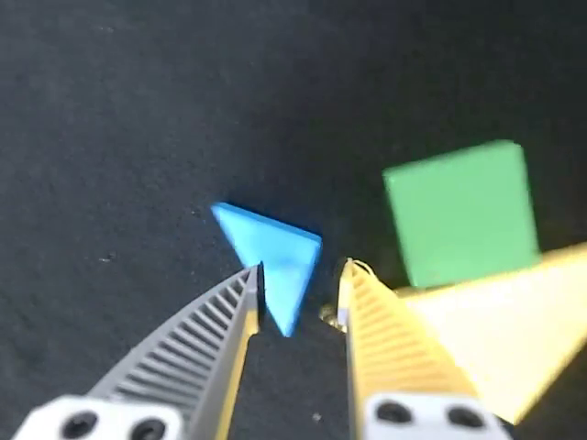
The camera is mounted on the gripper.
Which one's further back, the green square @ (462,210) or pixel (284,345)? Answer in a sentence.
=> Between pixel (284,345) and the green square @ (462,210), the one that lies farther from the camera is pixel (284,345).
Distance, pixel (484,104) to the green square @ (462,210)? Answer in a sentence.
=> The 3D distance between pixel (484,104) and the green square @ (462,210) comes to 0.028 meters.
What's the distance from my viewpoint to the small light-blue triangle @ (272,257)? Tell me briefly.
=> The small light-blue triangle @ (272,257) sits 0.125 meters from the camera.
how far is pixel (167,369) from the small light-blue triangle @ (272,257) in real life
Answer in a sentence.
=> The small light-blue triangle @ (272,257) and pixel (167,369) sit about 0.049 meters from each other.
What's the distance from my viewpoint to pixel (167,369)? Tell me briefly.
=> The range from the camera to pixel (167,369) is 0.085 meters.
